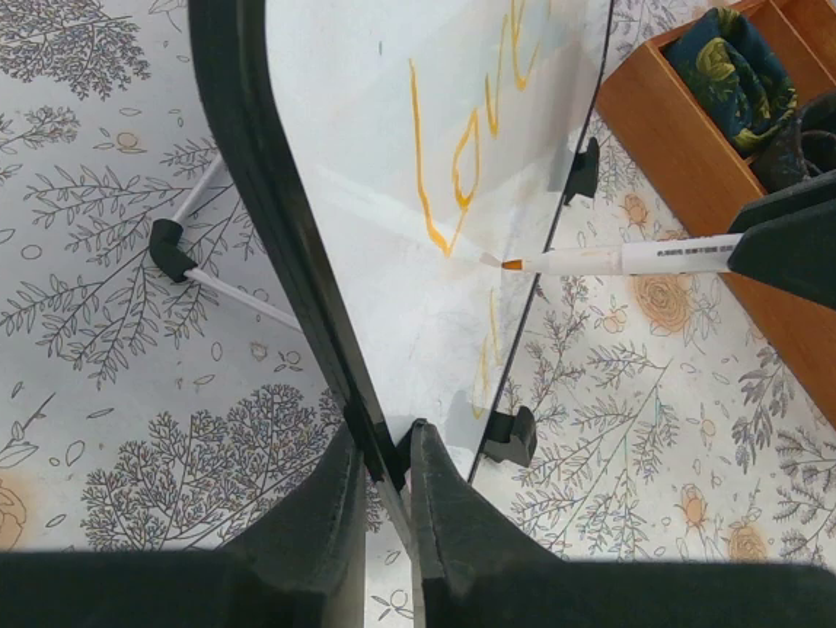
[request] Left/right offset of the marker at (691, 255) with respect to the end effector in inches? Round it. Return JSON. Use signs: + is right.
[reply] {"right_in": 3}
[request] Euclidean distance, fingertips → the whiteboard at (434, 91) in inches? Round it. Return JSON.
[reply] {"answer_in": 3}
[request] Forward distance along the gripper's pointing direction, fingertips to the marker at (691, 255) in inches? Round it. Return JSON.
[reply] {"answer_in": 2}
